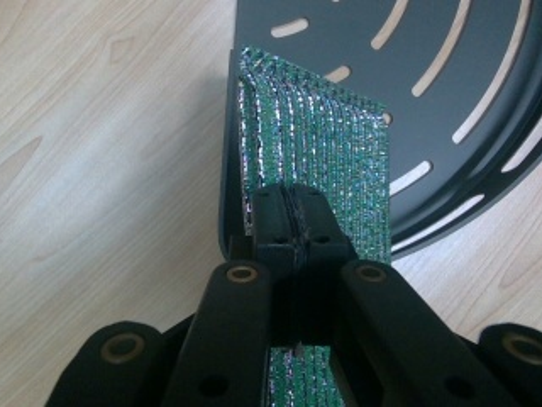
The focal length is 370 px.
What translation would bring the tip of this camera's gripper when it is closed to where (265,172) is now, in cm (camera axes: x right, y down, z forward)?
(-0.5, -1.9, 1.5)

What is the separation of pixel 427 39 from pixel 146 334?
0.257 meters

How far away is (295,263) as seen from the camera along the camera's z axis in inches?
3.25

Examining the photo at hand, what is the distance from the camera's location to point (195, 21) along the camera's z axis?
0.231m

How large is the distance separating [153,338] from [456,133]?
0.243 m

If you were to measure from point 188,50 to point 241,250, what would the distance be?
182mm

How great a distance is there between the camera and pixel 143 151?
226 mm

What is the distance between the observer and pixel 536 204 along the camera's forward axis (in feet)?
0.825

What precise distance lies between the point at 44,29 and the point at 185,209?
0.143 m

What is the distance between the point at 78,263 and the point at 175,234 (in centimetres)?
6.2

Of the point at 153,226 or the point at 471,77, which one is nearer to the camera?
the point at 153,226

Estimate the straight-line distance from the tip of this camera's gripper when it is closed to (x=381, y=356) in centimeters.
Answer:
6.0

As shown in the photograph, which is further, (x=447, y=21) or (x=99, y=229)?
(x=447, y=21)

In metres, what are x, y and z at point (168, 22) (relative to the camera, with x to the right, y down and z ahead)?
(-0.065, -0.115, 0.229)

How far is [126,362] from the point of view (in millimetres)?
54

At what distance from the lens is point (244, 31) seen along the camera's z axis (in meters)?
0.233

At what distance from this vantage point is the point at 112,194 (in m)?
0.223

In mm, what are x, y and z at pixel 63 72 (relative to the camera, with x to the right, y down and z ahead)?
(-130, -82, 222)

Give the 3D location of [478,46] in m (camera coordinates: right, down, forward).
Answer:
(0.136, -0.103, 0.248)

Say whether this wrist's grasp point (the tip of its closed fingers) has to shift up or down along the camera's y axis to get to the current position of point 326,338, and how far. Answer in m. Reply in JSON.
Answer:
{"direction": "down", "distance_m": 0.024}

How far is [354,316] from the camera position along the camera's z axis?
68 mm

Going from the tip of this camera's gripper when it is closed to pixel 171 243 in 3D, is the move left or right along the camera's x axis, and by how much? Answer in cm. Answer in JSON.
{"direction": "left", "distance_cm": 6.5}

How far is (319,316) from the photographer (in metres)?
0.085

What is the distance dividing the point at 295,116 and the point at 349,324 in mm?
93

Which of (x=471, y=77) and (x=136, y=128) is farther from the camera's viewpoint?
(x=471, y=77)
